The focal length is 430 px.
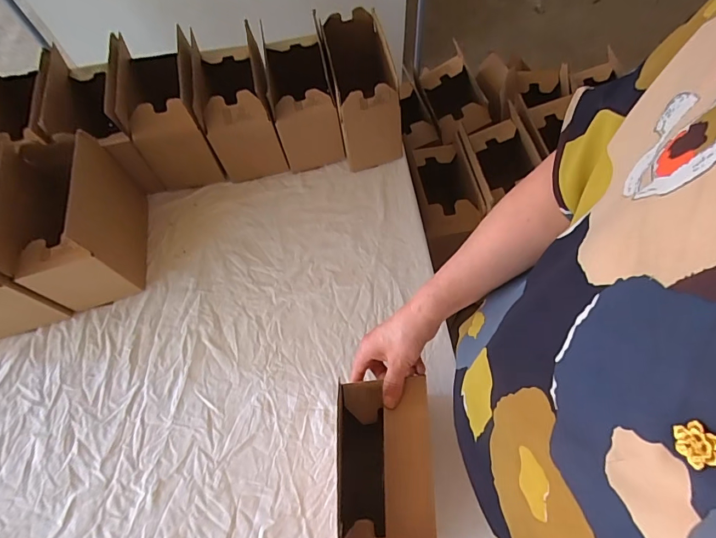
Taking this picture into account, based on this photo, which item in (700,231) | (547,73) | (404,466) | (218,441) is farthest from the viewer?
(547,73)

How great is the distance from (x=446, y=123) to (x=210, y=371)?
72.0 cm

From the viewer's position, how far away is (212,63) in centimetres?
79.6

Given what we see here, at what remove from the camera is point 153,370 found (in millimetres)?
675

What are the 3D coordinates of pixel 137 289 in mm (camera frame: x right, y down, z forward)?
(-352, 33, 720)

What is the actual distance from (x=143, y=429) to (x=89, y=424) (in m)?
0.078

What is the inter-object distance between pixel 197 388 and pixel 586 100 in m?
0.618

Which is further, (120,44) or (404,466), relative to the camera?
(120,44)

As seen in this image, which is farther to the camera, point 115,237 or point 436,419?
point 115,237

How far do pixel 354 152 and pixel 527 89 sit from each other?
574 mm

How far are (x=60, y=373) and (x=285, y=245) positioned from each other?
384 mm

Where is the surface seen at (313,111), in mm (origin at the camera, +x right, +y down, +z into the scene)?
(-72, -263, 715)

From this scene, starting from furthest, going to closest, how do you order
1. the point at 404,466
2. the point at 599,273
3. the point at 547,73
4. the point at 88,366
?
the point at 547,73 > the point at 88,366 > the point at 404,466 > the point at 599,273

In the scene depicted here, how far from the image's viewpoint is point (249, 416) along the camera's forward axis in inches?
24.80

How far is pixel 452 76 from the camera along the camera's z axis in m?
1.037

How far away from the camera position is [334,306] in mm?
698

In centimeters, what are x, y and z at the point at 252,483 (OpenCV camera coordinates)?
(-14.0, 28.9, 58.9)

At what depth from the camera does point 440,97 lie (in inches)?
42.23

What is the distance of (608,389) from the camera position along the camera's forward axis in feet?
0.674

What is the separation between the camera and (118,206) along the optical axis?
728 mm

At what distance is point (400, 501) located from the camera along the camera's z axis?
46.2 centimetres

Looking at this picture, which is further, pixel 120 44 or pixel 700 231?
pixel 120 44

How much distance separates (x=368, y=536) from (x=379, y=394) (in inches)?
5.70
